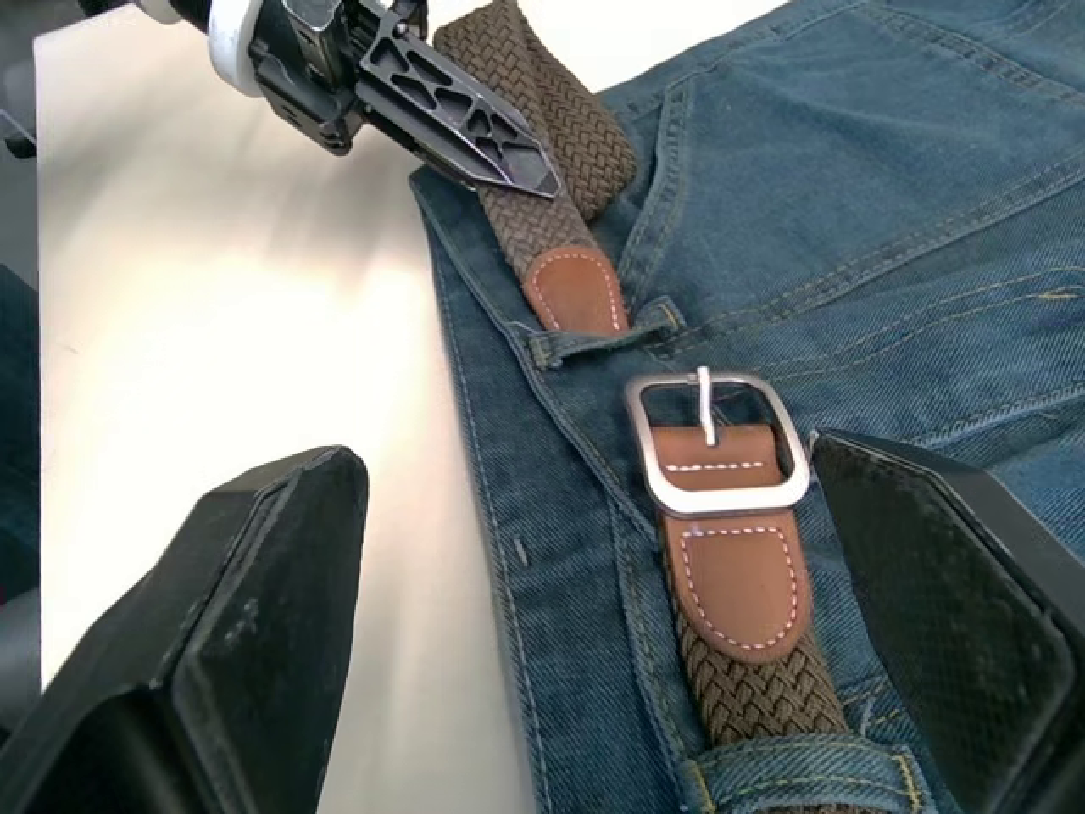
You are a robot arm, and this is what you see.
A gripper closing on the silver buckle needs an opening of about 1.5 in.
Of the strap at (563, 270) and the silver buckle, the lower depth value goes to the silver buckle.
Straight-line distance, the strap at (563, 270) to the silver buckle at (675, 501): 3.5 in.
